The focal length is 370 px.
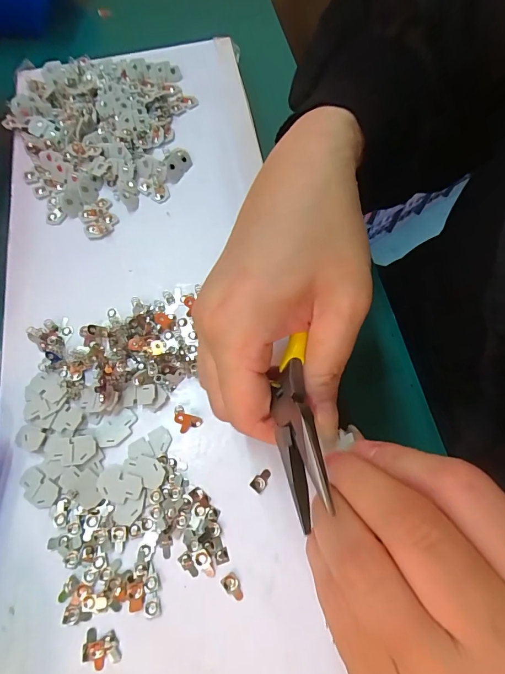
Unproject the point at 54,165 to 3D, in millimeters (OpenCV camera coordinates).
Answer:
(-157, -136, 294)

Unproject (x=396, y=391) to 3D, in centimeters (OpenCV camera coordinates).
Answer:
(9.9, 3.8, 25.7)

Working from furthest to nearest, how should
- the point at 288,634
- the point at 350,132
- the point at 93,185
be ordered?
the point at 93,185 > the point at 288,634 > the point at 350,132

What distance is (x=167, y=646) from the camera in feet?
0.63

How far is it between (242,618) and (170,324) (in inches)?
6.83

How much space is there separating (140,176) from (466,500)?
1.001ft

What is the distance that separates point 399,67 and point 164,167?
17.5cm

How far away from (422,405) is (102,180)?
0.29m

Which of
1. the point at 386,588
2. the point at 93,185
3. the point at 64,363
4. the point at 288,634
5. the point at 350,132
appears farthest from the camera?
the point at 93,185

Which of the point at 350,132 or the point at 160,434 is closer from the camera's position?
the point at 350,132

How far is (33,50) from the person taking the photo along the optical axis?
1.407 ft

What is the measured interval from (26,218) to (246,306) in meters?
0.24

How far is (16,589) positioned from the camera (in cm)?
20.3

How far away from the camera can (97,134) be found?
31.0 cm

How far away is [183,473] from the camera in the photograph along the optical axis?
0.22m

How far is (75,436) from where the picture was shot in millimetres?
227

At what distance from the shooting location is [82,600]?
19.8 cm

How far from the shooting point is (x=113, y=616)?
0.20 m

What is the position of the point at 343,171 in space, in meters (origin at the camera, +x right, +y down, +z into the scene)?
(0.037, -0.068, 0.153)

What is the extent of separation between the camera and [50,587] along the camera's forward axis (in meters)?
0.20

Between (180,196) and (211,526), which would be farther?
(180,196)

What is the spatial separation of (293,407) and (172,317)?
5.53 inches
